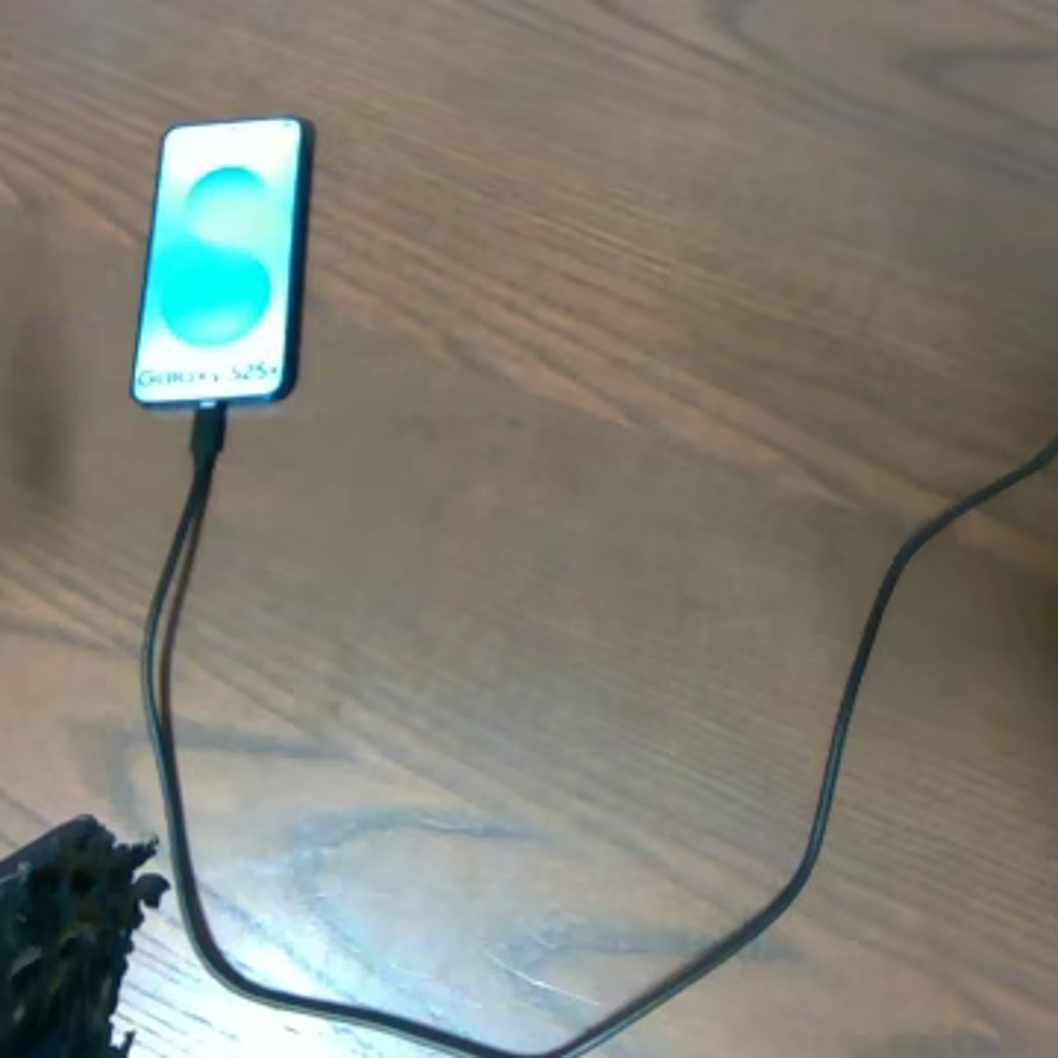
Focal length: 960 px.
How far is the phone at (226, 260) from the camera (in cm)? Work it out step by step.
True size ≈ 7.8 cm
Endpoints: (147, 255), (302, 266)
Size in pixels = √((302 − 147)² + (266 − 255)²) = 155 px
Depth = focal length × true size ÷ size in pixels = 960 × 7.8 ÷ 155 = 48.3 cm
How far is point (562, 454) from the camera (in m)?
0.432
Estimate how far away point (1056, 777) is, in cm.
38.0
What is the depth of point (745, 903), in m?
0.372
